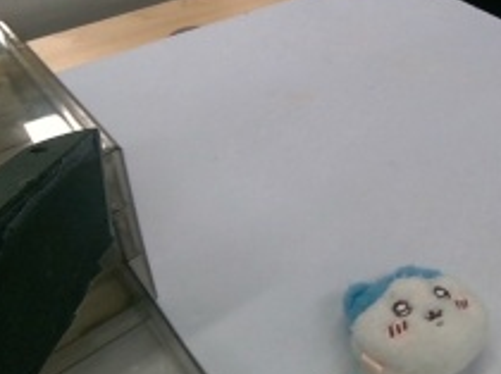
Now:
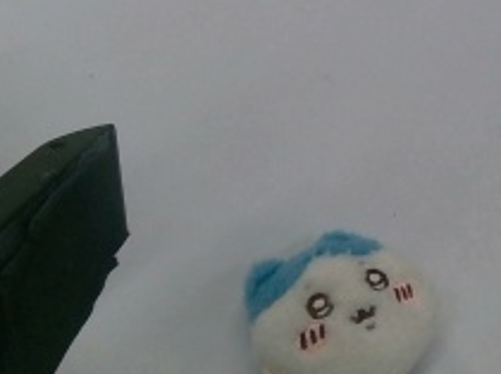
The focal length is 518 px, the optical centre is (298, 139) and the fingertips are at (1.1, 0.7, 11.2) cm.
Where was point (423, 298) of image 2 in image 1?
[476, 309]
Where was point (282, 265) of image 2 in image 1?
[371, 286]
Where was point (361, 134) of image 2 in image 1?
[421, 202]
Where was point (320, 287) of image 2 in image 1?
[402, 296]
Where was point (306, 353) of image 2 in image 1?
[394, 340]
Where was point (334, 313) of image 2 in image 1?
[413, 313]
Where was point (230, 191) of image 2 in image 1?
[324, 241]
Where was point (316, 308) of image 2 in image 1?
[399, 310]
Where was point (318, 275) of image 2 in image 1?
[399, 288]
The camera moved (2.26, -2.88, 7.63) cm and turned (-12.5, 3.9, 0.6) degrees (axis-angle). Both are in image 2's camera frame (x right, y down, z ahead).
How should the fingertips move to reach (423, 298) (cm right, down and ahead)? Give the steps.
Match in image 1: (476, 309)
Lens distortion: small
Without the rotation = (476, 309) rotated by (12.5, -3.9, -0.6) degrees = (431, 187)
Disparity in y = 187 − 298 = -111 px
Pixels from centre = 187 − 139 = 48 px
Depth = (focal length × move down − pixels from centre × move ahead) ÷ disparity = (518 × (-2.88) − 48 × 7.63) ÷ (-111) = (-1491.84 − 366.24) ÷ (-111) = -1858.08 ÷ (-111) = 16.7 cm
Right of the camera = (x − centre x) × depth ÷ focal length = (423 − 298) × 16.7 ÷ 518 = 4.0 cm
Down from the camera = (y − centre y) × depth ÷ focal length = (298 − 139) × 16.7 ÷ 518 = 5.1 cm
From the fingertips = (right, down, depth) − fingertips = (4.0, 5.1, 16.7) − (1.1, 0.7, 11.2) = (2.9, 4.4, 5.5) cm
Is that point where the fingertips would close? no
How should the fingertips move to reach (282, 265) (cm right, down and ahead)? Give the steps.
Match in image 1: (371, 286)
Lens distortion: small
Without the rotation = (371, 286) rotated by (12.5, -3.9, -0.6) degrees = (334, 168)
Disparity in y = 168 − 265 = -97 px
Pixels from centre = 168 − 139 = 29 px
Depth = (focal length × move down − pixels from centre × move ahead) ÷ disparity = (518 × (-2.88) − 29 × 7.63) ÷ (-97) = (-1491.84 − 221.27) ÷ (-97) = -1713.11 ÷ (-97) = 17.7 cm
Right of the camera = (x − centre x) × depth ÷ focal length = (282 − 298) × 17.7 ÷ 518 = -0.5 cm
Down from the camera = (y − centre y) × depth ÷ focal length = (265 − 139) × 17.7 ÷ 518 = 4.3 cm
From the fingertips = (right, down, depth) − fingertips = (-0.5, 4.3, 17.7) − (1.1, 0.7, 11.2) = (-1.6, 3.6, 6.5) cm
Is that point where the fingertips would close? no
